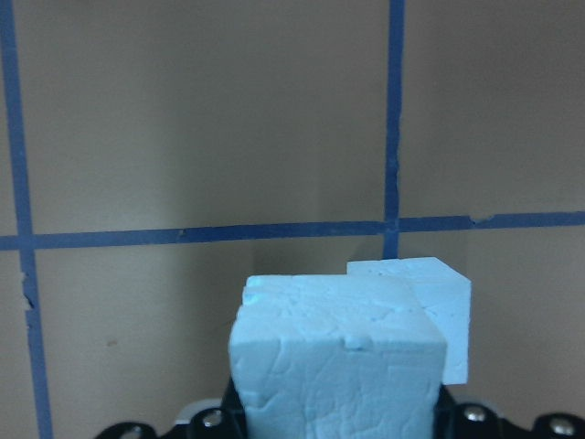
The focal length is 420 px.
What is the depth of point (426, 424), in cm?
11.2
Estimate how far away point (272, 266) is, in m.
0.286
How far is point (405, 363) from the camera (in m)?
0.117
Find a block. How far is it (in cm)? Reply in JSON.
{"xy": [338, 354], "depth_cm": 11.7}
